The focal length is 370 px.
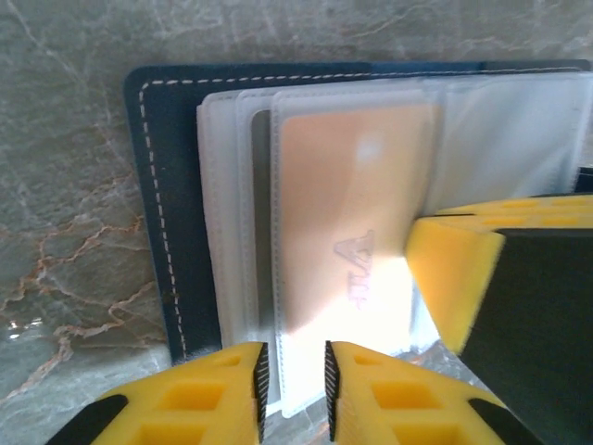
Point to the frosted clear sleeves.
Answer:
[232, 232]

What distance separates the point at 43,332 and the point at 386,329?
0.099 m

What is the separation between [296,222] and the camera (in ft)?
0.296

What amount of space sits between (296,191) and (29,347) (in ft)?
0.233

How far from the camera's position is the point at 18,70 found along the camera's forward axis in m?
0.065

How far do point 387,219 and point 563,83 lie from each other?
81 mm

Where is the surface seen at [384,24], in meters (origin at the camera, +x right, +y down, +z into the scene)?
(0.024, -0.052, 0.094)

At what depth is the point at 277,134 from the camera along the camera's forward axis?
8.0 centimetres

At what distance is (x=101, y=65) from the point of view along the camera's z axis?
0.229 feet

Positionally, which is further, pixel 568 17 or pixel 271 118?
pixel 568 17

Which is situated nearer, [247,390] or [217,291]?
[247,390]

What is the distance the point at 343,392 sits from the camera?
72mm

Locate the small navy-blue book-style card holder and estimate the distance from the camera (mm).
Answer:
(171, 185), 80 mm

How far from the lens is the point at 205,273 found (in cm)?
9.3

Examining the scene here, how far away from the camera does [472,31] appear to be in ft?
0.354

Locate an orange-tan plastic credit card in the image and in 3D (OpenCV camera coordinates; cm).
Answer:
(347, 213), at (1.5, -0.3, 9.7)

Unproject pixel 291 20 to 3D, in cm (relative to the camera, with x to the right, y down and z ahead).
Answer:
(0.0, -4.7, 8.3)

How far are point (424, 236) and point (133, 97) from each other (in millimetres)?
84

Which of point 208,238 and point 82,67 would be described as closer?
point 82,67

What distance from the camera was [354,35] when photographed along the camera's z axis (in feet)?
0.300
